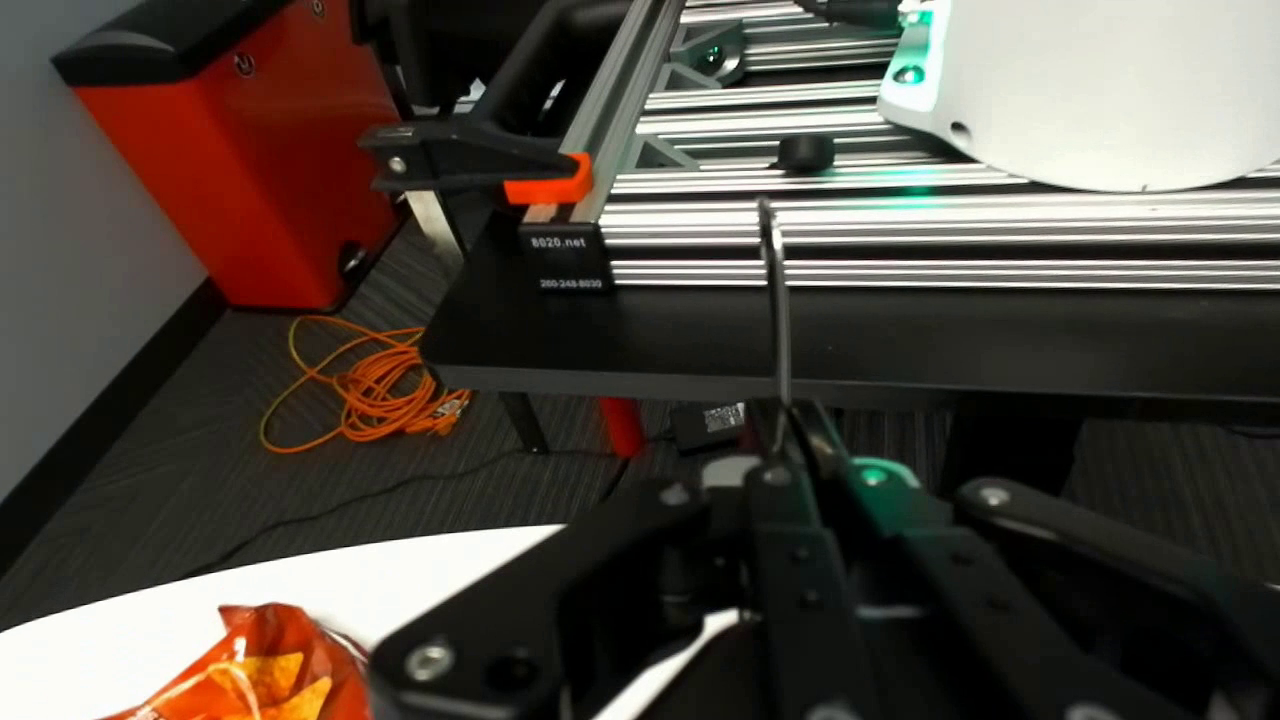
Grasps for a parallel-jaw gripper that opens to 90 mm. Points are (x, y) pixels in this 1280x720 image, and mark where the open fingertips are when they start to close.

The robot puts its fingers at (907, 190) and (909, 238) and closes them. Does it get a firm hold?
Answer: No

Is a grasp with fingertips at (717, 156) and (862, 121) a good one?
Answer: No

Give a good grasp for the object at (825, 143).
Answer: [[754, 174], [862, 167]]

